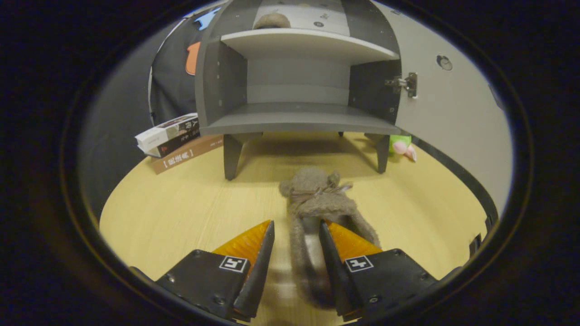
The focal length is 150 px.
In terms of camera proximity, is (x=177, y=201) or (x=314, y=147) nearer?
(x=177, y=201)

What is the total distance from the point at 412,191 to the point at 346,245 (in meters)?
0.242

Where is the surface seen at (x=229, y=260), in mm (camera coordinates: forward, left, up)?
(63, 39, -67)

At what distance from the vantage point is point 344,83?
37.6 cm

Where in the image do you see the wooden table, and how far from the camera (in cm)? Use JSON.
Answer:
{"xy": [181, 213], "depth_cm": 17.3}

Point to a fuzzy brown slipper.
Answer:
[317,199]

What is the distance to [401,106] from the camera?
0.622 feet

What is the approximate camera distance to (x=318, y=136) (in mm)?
453

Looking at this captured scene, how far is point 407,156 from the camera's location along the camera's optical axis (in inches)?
13.85

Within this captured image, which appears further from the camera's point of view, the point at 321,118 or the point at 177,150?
the point at 177,150

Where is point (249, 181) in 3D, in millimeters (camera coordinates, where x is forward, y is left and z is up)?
(259, 82, -36)

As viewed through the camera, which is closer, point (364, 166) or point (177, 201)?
point (177, 201)

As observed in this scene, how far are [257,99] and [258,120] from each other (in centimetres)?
27.0

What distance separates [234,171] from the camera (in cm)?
25.8

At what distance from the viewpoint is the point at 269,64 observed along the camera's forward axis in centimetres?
32.7

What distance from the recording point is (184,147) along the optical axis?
0.328 m

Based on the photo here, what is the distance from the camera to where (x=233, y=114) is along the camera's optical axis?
24.5 centimetres

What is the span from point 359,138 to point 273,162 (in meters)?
0.313

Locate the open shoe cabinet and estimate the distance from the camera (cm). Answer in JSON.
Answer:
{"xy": [298, 81], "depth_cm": 37.5}

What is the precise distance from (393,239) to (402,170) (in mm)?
227
